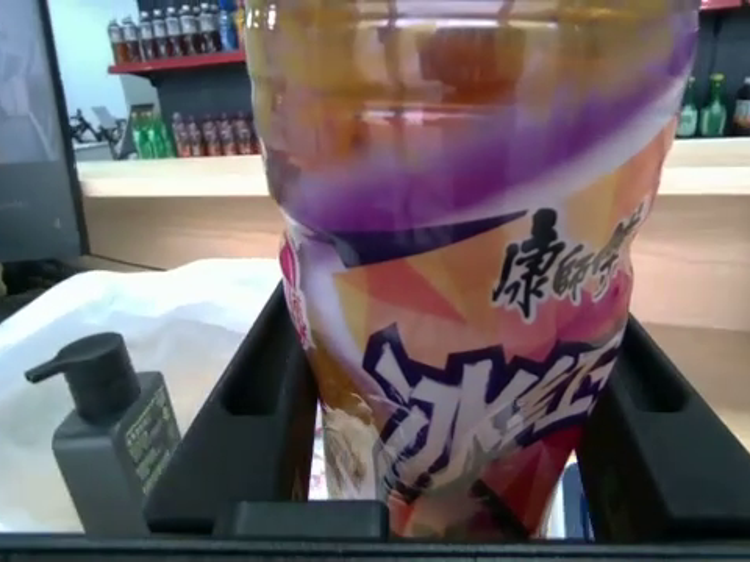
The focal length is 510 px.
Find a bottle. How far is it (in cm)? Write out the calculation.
Pixel: (114, 442)
Edge pixels: (55, 458), (174, 415)
Size in pixels = sqrt((174 - 55)**2 + (458 - 415)**2) = 127 px
Physical size ~ 6.4 cm
Distance = focal length * physical size / size in pixels = 510 * 6.4 / 127 = 25.7 cm
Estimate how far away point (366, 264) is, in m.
0.066
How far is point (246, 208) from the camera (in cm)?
58.3
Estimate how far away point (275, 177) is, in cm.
6.9
